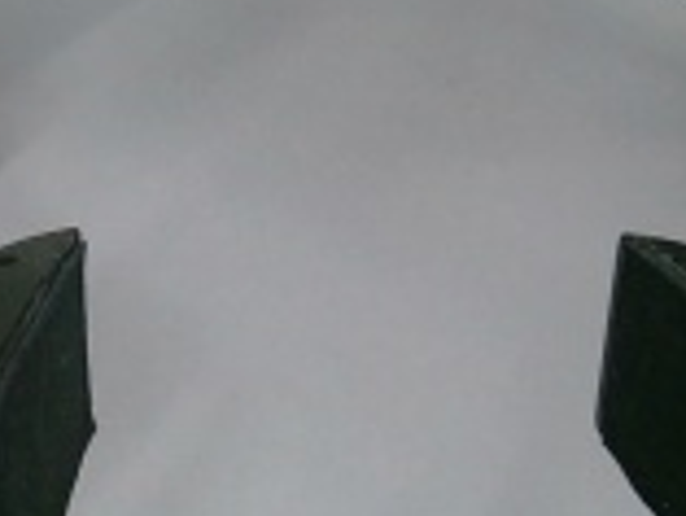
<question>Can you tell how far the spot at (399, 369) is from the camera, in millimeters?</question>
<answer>About 208 mm.</answer>
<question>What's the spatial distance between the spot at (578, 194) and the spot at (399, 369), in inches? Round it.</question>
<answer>About 3 in.</answer>
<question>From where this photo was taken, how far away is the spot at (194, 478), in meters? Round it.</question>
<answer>About 0.18 m.</answer>
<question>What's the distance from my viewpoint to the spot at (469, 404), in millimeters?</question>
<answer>About 210 mm.</answer>
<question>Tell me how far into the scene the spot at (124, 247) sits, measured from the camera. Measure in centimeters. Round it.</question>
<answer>About 20 cm.</answer>
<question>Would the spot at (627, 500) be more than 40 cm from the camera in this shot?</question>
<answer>No.</answer>
